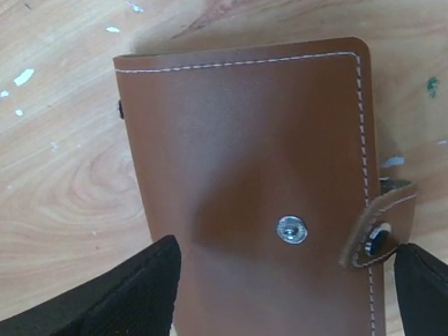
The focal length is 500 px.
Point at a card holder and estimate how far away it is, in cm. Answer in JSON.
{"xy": [251, 129], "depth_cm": 13.4}
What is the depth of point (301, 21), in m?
0.143
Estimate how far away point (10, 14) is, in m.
0.158
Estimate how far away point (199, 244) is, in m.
0.155
